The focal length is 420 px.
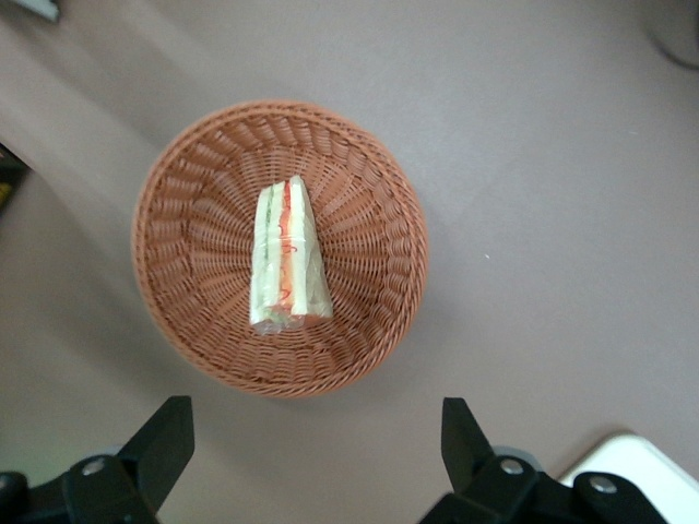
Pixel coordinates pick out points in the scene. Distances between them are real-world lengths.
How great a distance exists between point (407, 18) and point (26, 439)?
675 millimetres

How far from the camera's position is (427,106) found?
0.423 metres

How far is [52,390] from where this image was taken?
525 mm

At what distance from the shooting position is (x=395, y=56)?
416 mm

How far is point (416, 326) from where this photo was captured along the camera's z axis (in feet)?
1.540

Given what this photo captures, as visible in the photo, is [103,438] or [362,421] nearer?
[362,421]

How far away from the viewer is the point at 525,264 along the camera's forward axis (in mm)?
446

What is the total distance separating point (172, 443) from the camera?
13.2 cm

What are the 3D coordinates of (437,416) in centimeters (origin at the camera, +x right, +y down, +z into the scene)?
(9.8, 17.2, 48.9)

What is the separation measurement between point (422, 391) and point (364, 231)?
0.196 meters

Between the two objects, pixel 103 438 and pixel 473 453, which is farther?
pixel 103 438

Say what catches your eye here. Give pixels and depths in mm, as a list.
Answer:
- sandwich (285, 257): 368 mm
- tray (644, 469): 478 mm
- basket (367, 217): 438 mm

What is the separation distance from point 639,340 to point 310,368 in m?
0.354

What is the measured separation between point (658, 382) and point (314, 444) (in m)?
0.393

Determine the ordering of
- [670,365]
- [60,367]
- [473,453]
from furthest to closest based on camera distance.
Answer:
[60,367] > [670,365] > [473,453]

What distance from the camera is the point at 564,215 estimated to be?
0.433 m

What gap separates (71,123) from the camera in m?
0.458

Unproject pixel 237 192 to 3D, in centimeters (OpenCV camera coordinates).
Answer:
(-12.1, -7.9, 44.5)
